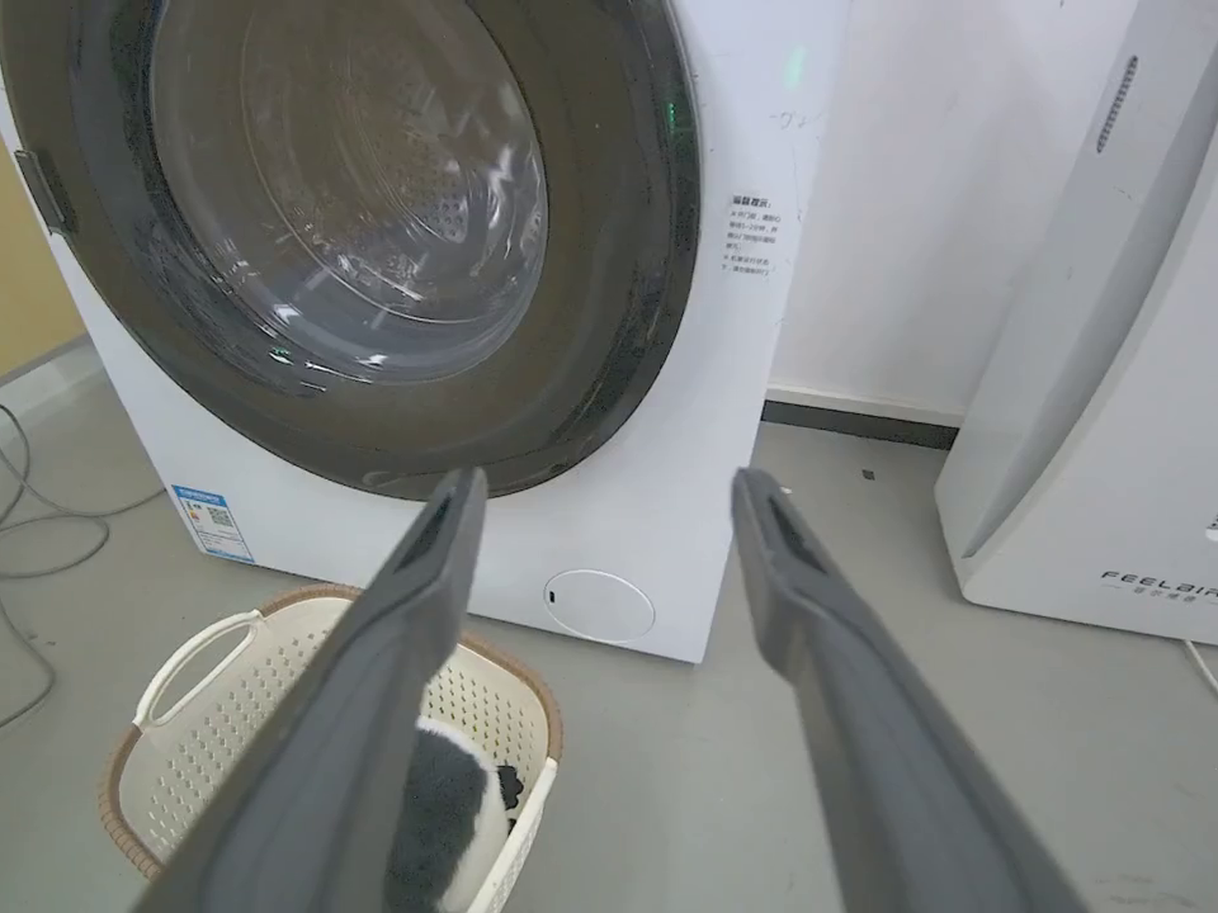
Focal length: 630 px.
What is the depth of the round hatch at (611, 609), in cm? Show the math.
Actual size ≈ 11.3 cm
Opposite edges: (544, 592), (653, 620)
Apparent size = √((653 - 544)² + (620 - 592)²) = 113 px
Depth = focal length × actual size / apparent size = 630 × 11.3 / 113 = 63.0 cm
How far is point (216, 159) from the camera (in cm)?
46.7
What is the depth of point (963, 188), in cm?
76.6
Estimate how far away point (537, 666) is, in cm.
66.8
